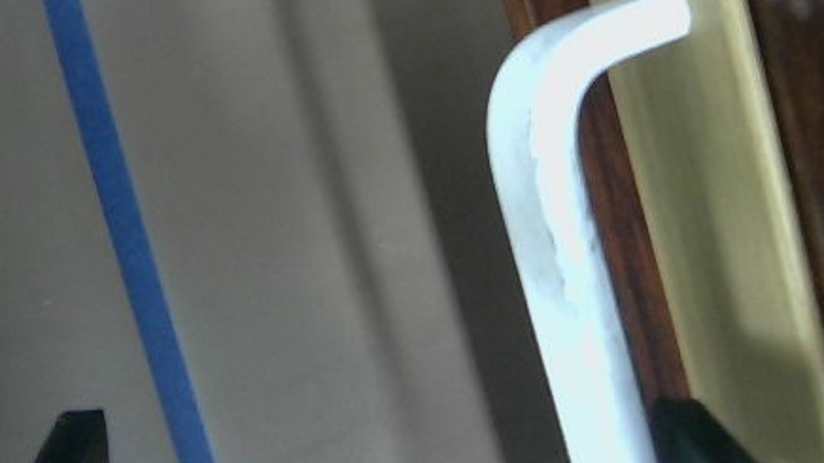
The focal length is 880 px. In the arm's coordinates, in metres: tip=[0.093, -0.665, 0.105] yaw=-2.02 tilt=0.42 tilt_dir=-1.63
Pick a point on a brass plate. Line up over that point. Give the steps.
Brass plate: pixel (713, 223)
Going straight down, the gripper lands at: (208, 320)
Offset right in the picture ~ 0.057 m
Offset up in the picture ~ 0.035 m
Picture right, in the arm's axes = (cos(yaw), sin(yaw)) = (cos(-2.02), sin(-2.02)) = (-0.434, -0.901)
Picture up, in the arm's axes = (-sin(yaw), cos(yaw)) = (0.901, -0.434)
Move = offset right * picture right + offset up * picture up = 0.057 * (-0.434, -0.901) + 0.035 * (0.901, -0.434) = (0.007, -0.067) m
Goal = tip + move = (0.093, -0.665) + (0.007, -0.067) = (0.100, -0.732) m
Distance to move = sqrt(0.007**2 + (-0.067)**2) = 0.067 m
Lined up before the move (within 0.02 m)? 0.067 >= 0.02, so no
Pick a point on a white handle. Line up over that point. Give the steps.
White handle: pixel (552, 223)
Going straight down, the gripper lands at: (208, 320)
Offset right in the picture ~ 0.015 m
Offset up in the picture ~ 0.038 m
Picture right, in the arm's axes = (cos(yaw), sin(yaw)) = (cos(-2.02), sin(-2.02)) = (-0.434, -0.901)
Picture up, in the arm's axes = (-sin(yaw), cos(yaw)) = (0.901, -0.434)
Move = offset right * picture right + offset up * picture up = 0.015 * (-0.434, -0.901) + 0.038 * (0.901, -0.434) = (0.028, -0.030) m
Goal = tip + move = (0.093, -0.665) + (0.028, -0.030) = (0.121, -0.695) m
Distance to move = sqrt(0.028**2 + (-0.030)**2) = 0.041 m
Lined up before the move (within 0.02 m)? 0.041 >= 0.02, so no
